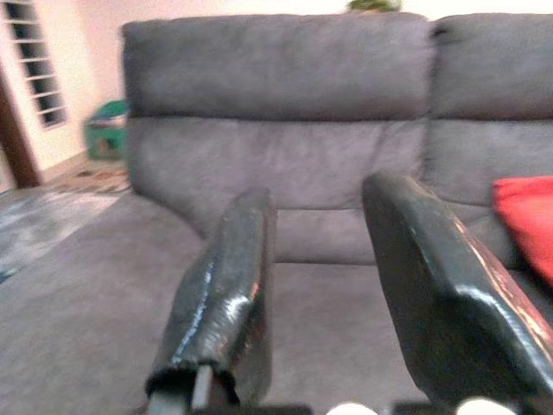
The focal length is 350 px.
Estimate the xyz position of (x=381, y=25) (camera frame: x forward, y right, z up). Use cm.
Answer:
(70.2, 21.2, 35.5)

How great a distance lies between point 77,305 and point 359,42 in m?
0.670

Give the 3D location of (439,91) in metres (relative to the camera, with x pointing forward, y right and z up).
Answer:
(0.724, 0.340, 0.230)

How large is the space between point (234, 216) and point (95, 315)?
0.497 meters

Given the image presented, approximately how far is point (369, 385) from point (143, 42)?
789 mm

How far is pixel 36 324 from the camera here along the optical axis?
17.24 inches

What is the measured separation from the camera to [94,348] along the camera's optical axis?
44.3cm

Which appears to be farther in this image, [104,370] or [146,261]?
[146,261]

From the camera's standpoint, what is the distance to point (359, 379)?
487 millimetres

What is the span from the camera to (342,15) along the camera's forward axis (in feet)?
2.351

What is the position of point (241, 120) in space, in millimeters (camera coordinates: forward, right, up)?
(762, -75, 177)

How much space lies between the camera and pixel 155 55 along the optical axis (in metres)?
0.763

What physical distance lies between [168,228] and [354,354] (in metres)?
0.434

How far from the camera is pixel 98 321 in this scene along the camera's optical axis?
1.558 feet

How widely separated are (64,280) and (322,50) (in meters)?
0.609

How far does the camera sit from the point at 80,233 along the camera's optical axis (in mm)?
646

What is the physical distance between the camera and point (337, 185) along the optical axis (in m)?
0.747

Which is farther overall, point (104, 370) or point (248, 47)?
point (248, 47)

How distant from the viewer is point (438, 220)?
0.065m

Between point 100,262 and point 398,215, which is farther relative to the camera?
point 100,262

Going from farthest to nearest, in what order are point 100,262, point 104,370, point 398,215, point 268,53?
point 268,53 → point 100,262 → point 104,370 → point 398,215

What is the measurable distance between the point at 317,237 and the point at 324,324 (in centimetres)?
21.4

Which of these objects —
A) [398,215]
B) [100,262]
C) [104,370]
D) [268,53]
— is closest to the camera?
[398,215]
